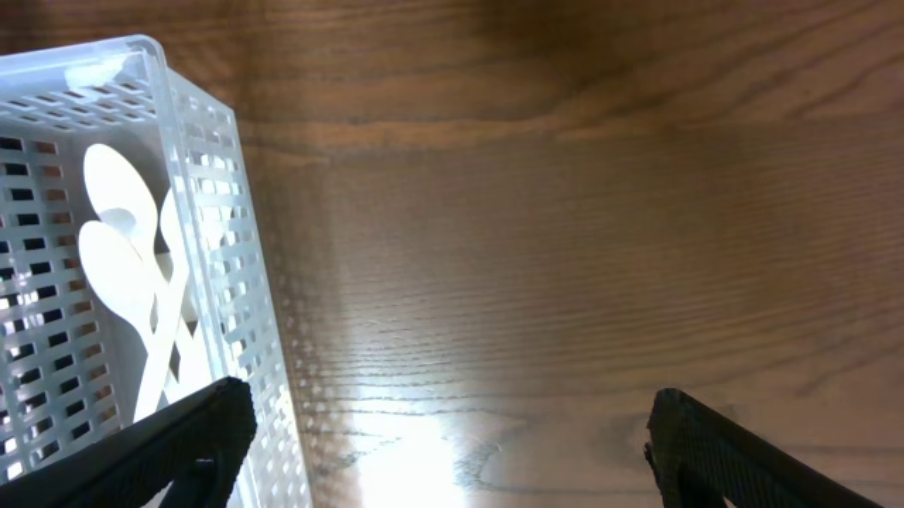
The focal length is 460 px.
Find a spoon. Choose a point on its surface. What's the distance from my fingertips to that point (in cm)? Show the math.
Where the fingertips would meet: pixel (446, 420), depth ~ 9.5 cm
Spoon: pixel (110, 263), depth ~ 27.0 cm
Ahead = object depth - fingertip depth = 27.0 - 9.5 = 17.5 cm
Right of the fingertips ~ -20.0 cm
Down from the fingertips ~ -2.8 cm
Total distance = sqrt(ahead**2 + right**2 + down**2) = sqrt(17.5**2 + (-20.0)**2 + (-2.8)**2) = 26.7 cm
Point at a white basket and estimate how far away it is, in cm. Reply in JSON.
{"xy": [95, 92], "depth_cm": 21.8}
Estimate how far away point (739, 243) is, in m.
0.286
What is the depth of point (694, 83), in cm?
27.5
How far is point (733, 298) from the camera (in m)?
0.290
